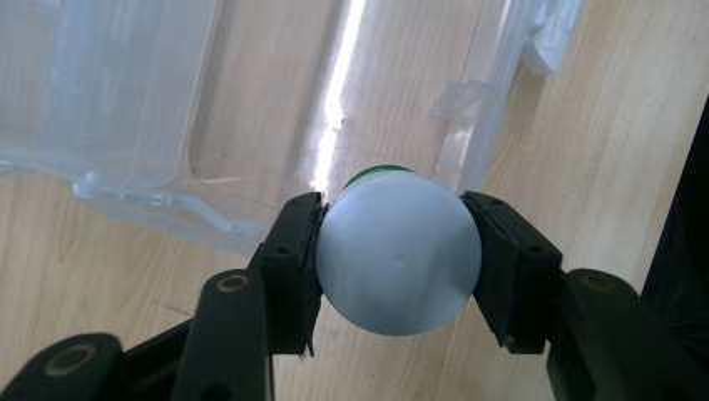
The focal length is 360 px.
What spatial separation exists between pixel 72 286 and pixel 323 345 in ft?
0.655

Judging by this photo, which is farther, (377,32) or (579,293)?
(377,32)

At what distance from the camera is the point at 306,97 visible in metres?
0.252

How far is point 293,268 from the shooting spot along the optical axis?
0.236 ft

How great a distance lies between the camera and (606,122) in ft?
0.785

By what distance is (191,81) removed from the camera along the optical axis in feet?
0.846

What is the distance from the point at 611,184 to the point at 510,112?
0.083m

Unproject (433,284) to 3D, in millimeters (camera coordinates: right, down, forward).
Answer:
(18, 19, 81)

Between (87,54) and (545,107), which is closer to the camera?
(545,107)

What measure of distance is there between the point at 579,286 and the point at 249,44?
0.826ft

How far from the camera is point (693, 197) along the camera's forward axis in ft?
1.019

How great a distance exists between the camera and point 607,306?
62mm

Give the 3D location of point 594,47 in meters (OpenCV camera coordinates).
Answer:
(0.157, -0.101, 0.236)

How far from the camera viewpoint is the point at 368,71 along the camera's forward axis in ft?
0.813

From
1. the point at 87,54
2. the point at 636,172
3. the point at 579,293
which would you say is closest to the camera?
the point at 579,293

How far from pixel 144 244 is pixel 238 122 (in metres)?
0.117

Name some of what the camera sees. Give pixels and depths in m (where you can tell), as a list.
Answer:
- small white bottle (398, 254): 0.080 m
- green band (383, 169)

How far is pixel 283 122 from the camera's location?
0.837 feet
